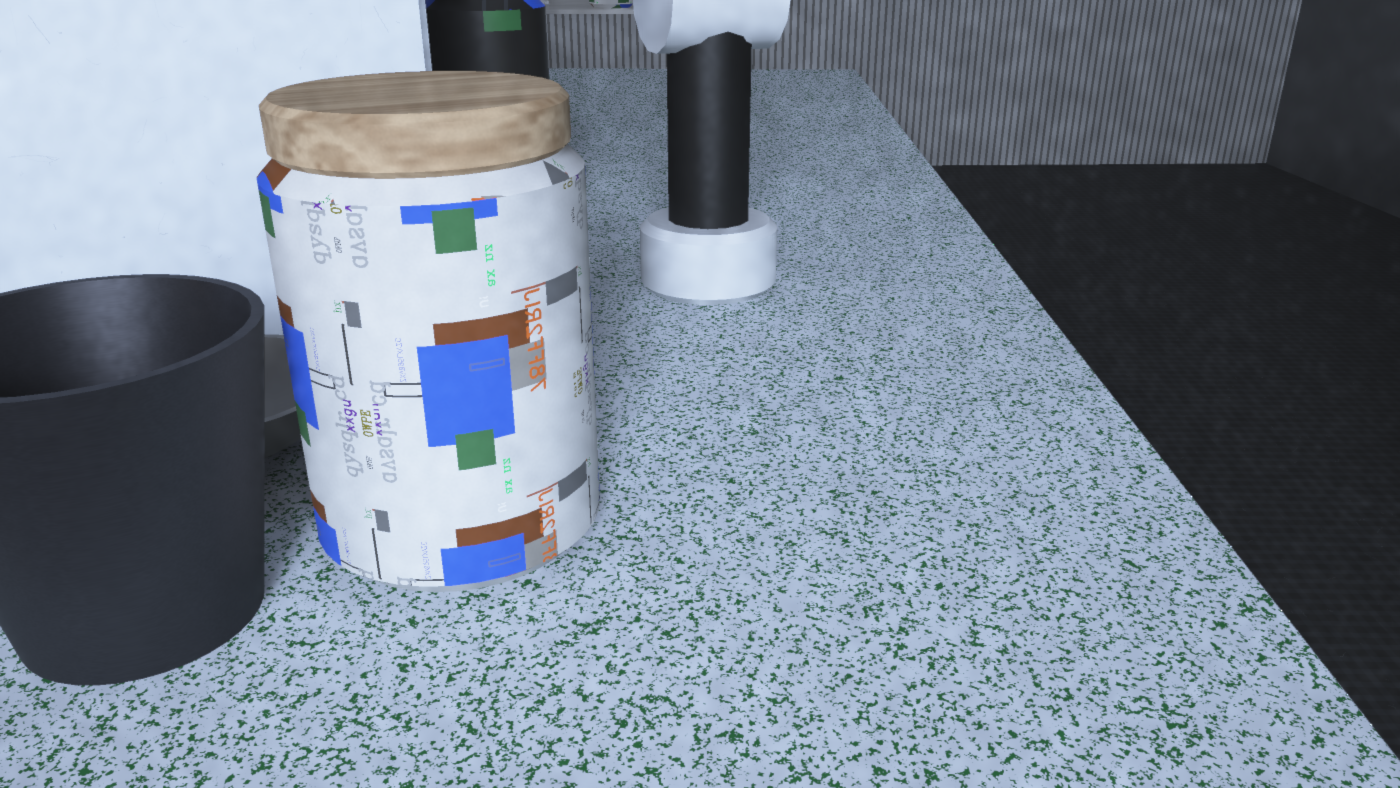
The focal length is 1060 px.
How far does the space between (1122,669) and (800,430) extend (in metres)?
0.152

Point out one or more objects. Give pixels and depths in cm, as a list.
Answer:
- jar [435,320]: 25.8 cm

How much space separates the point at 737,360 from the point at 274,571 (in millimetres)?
211

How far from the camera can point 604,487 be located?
35.1 centimetres

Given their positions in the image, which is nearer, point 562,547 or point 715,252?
point 562,547

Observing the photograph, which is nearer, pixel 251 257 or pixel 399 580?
pixel 399 580

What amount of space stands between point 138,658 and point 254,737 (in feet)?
0.133

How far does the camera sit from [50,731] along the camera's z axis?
24.6cm

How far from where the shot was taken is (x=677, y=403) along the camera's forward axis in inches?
16.18

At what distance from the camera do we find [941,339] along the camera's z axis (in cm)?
47.3

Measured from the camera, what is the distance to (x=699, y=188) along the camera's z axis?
1.649 feet

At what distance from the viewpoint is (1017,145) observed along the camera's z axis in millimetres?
3725

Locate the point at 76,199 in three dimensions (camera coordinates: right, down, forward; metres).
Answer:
(-0.238, -0.074, 0.404)

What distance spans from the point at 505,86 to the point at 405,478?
0.107m

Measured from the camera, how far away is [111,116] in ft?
1.303

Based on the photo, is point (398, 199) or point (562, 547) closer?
point (398, 199)

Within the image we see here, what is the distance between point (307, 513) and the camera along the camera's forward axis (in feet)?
1.100

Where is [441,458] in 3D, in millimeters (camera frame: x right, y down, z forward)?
(-67, 17, 273)
